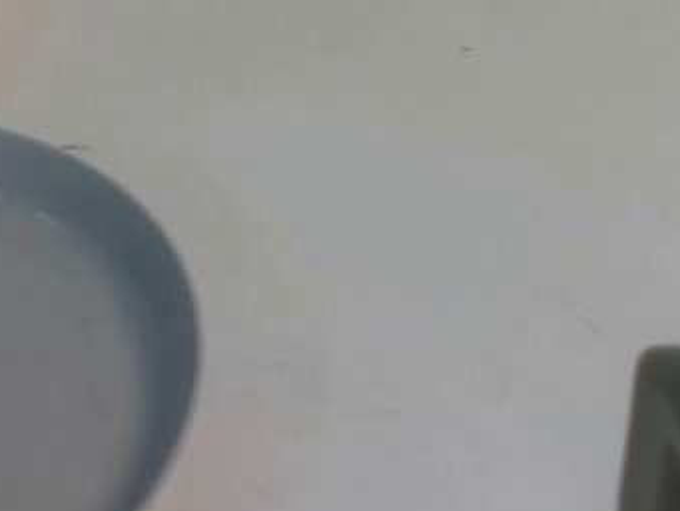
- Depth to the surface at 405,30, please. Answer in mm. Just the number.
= 465
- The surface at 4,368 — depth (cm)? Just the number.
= 31.6
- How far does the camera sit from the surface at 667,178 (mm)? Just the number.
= 414
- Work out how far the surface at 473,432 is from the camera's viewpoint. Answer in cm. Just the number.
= 32.6
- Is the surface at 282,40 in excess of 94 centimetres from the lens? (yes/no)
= no
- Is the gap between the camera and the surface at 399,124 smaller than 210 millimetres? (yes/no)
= no
